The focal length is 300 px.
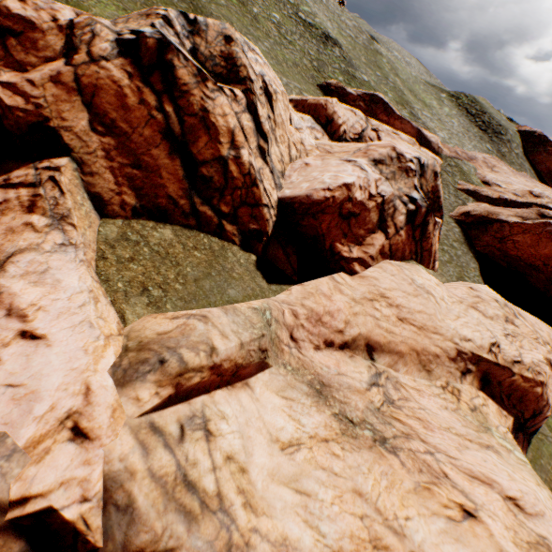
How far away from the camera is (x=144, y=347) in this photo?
9.79 metres

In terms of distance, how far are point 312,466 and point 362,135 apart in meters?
29.8

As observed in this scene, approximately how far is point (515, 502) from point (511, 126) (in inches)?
3070

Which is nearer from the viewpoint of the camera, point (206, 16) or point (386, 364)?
point (386, 364)

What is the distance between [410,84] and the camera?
5503cm

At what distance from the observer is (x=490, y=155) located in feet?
171

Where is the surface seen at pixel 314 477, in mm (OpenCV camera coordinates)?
(1188, 6273, 9255)

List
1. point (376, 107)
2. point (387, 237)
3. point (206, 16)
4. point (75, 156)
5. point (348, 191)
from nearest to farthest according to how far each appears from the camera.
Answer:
point (75, 156), point (348, 191), point (387, 237), point (206, 16), point (376, 107)

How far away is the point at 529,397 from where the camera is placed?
15849 millimetres

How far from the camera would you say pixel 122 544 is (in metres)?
6.59

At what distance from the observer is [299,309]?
15.0m

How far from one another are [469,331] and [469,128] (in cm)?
5271

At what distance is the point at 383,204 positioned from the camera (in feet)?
62.6

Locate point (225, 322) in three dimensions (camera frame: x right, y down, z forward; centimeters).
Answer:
(-197, 182, 1157)

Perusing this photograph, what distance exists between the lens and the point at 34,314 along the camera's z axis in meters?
9.37

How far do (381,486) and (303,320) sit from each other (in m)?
7.35

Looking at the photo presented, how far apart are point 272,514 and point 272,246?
12159mm

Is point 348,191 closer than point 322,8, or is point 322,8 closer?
point 348,191

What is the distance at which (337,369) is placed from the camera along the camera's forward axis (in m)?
13.7

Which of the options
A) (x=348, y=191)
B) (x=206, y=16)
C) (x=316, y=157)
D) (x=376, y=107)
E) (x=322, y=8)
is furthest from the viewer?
(x=322, y=8)

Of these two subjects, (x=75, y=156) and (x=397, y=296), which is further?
(x=397, y=296)

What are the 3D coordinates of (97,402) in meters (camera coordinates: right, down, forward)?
(-4.84, 3.44, 8.03)

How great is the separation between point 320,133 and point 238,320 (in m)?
21.4
